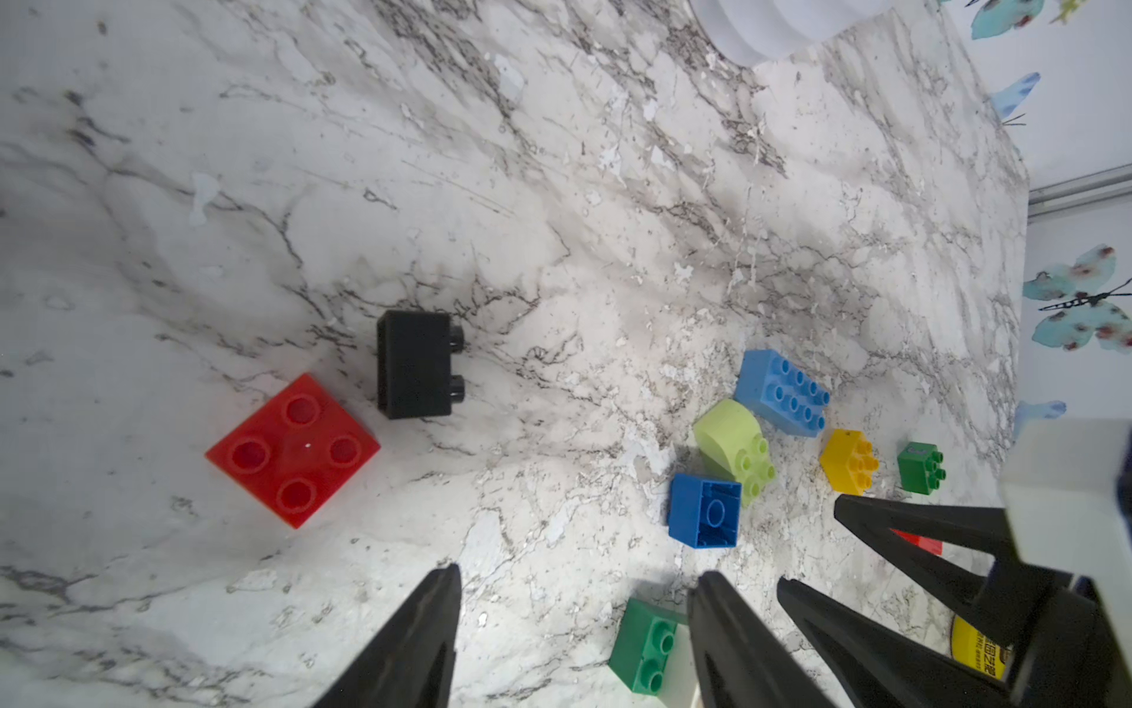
If the small green brick at 646,635 and the yellow brick at 851,463 got mixed up and traded places, where would the small green brick at 646,635 sit relative to the yellow brick at 851,463 afterward, right or left?
right
Would the test x > width / 2 evaluate to true for the yellow brick at 851,463?
yes
If the small green brick at 646,635 were moved to exactly where the yellow brick at 851,463 is, would it look smaller in the photo?
yes
